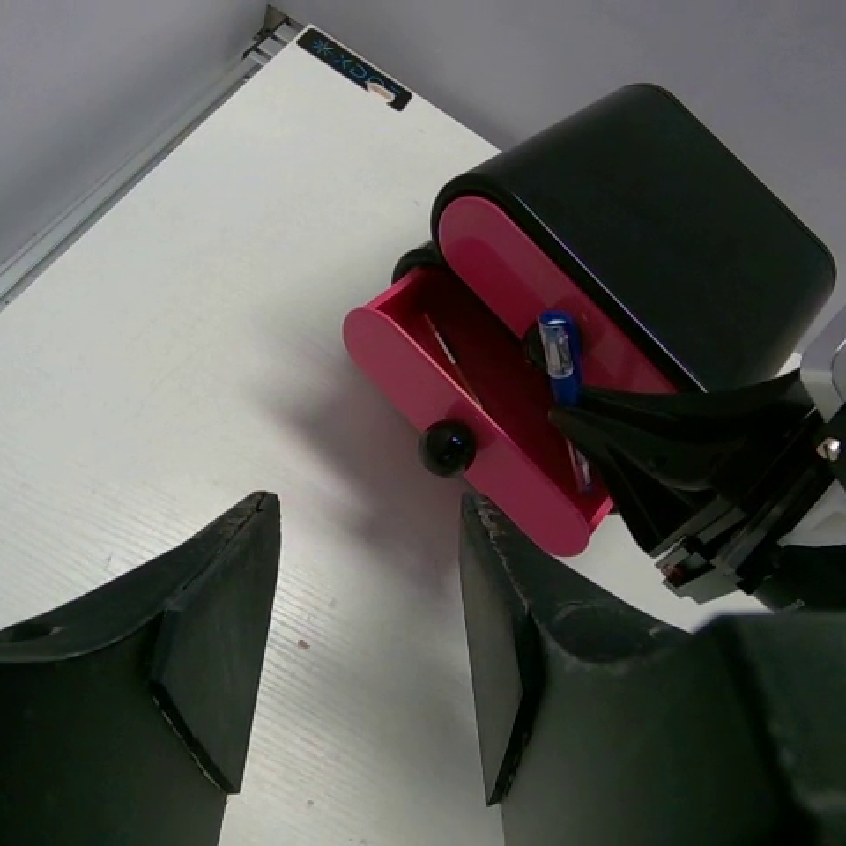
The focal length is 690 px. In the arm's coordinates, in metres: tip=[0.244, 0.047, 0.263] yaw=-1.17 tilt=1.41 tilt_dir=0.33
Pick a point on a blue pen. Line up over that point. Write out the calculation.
Blue pen: pixel (556, 325)
Going straight down, the gripper lands at: (188, 685)
Error right in the image ≈ 0.128 m
Error up in the image ≈ 0.152 m
Image right, in the arm's axes = (cos(yaw), sin(yaw)) = (cos(-1.17), sin(-1.17)) = (0.390, -0.921)
Image up, in the arm's axes = (-sin(yaw), cos(yaw)) = (0.921, 0.390)
Move = error right × image right + error up × image up = 0.128 × (0.390, -0.921) + 0.152 × (0.921, 0.390) = (0.190, -0.059) m
Target = tip + move = (0.244, 0.047) + (0.190, -0.059) = (0.434, -0.012) m
Distance to move = √(0.190² + (-0.059)²) = 0.199 m
Lined up to begin with (within 0.02 m)? 0.199 ≥ 0.02, so no
